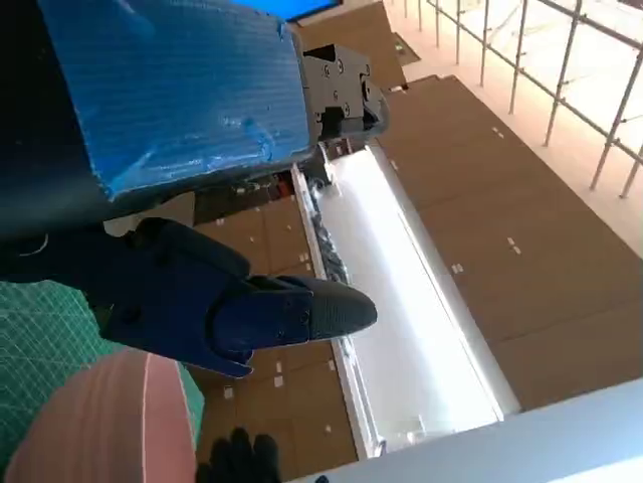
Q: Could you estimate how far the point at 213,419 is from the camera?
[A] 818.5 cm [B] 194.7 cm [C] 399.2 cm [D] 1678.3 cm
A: B
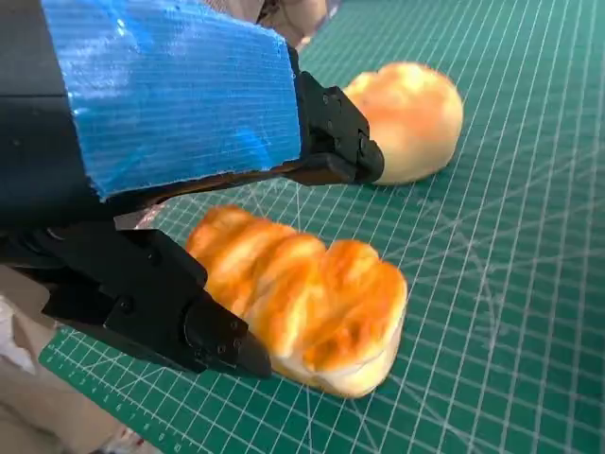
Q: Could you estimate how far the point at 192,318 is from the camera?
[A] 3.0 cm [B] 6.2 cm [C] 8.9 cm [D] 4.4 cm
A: C
